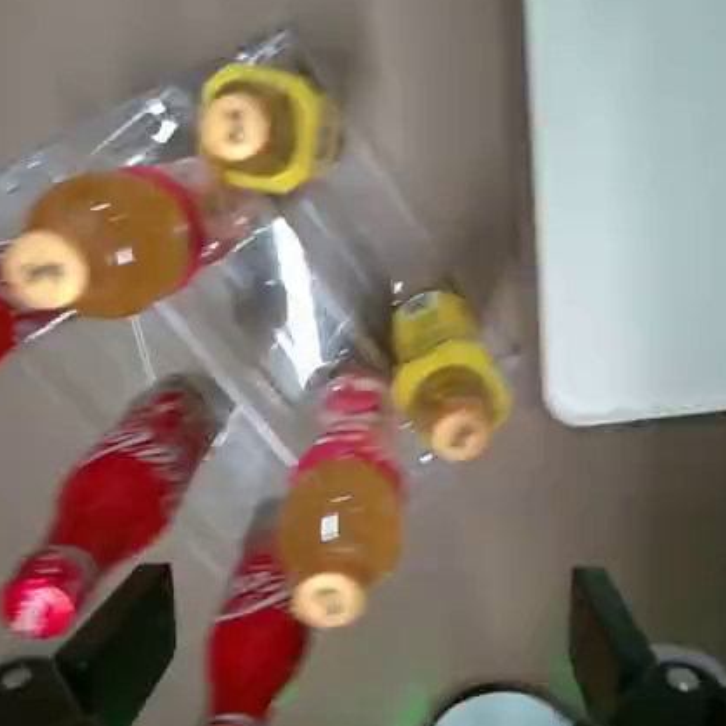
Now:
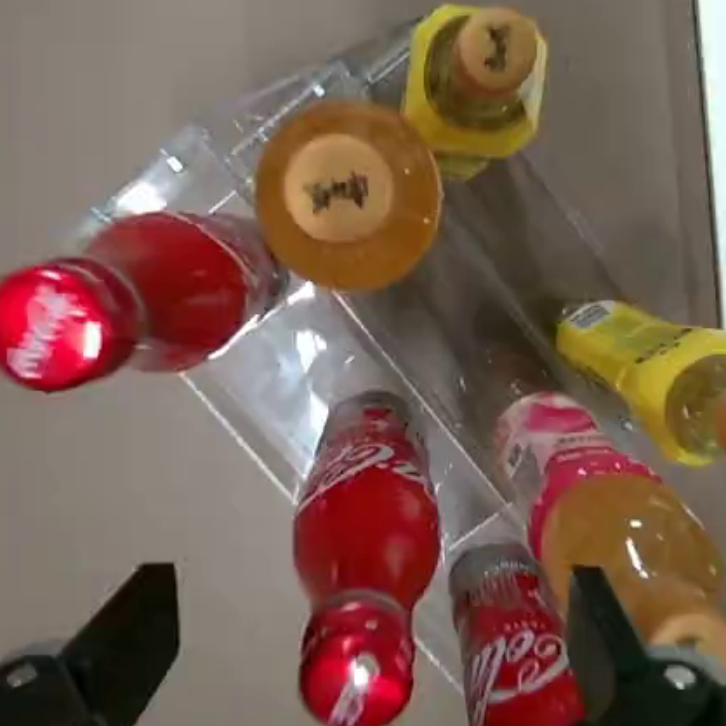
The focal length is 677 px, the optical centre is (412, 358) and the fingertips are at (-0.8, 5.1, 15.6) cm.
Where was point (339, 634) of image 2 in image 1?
[31, 574]
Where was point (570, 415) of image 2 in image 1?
[359, 399]
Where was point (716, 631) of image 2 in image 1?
[346, 587]
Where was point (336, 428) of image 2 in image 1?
[135, 404]
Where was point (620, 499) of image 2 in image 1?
[337, 481]
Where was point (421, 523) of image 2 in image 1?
[138, 497]
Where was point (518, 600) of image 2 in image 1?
[266, 547]
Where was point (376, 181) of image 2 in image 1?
[71, 266]
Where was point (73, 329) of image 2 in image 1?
out of view
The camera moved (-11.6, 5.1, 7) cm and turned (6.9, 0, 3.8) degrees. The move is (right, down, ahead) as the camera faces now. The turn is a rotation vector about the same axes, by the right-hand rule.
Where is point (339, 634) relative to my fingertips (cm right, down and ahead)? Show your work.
Match in image 1: (31, 574)
Lens distortion: small
Without the rotation = (31, 574) rotated by (-6.9, 0, -3.8) degrees = (31, 695)
Disparity in x = 31 - 339 = -308 px
Pixels from centre = 31 - 412 = -381 px
Depth = (focal length * move right - pixels from centre * move ahead) / disparity = (677 * (-11.6) - (-381) * 7) / (-308) = (-7853.2 - (-2667)) / (-308) = -5186.2 / (-308) = 16.8 cm
Right of the camera = (x - centre x) * depth / focal length = (339 - 412) * 16.8 / 677 = -1.8 cm
Down from the camera = (y - centre y) * depth / focal length = (634 - 358) * 16.8 / 677 = 6.8 cm
Offset = (right, down, depth) - fingertips = (-1.8, 6.8, 16.8) - (-0.8, 5.1, 15.6) = (-1.0, 1.7, 1.2) cm
Would the fingertips close on that exact spot? no
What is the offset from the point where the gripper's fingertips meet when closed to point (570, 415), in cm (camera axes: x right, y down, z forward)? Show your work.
Match in image 1: (359, 399)
Lens distortion: small
Without the rotation = (359, 399) rotated by (-6.9, 0, -3.8) degrees = (364, 485)
Disparity in x = 364 - 570 = -206 px
Pixels from centre = 364 - 412 = -48 px
Depth = (focal length * move right - pixels from centre * move ahead) / disparity = (677 * (-11.6) - (-48) * 7) / (-206) = (-7853.2 - (-336)) / (-206) = -7517.2 / (-206) = 36.5 cm
Right of the camera = (x - centre x) * depth / focal length = (570 - 412) * 36.5 / 677 = 8.5 cm
Down from the camera = (y - centre y) * depth / focal length = (415 - 358) * 36.5 / 677 = 3.1 cm
Offset = (right, down, depth) - fingertips = (8.5, 3.1, 36.5) - (-0.8, 5.1, 15.6) = (9.3, -2.0, 20.9) cm
Would the fingertips close on that exact spot? no
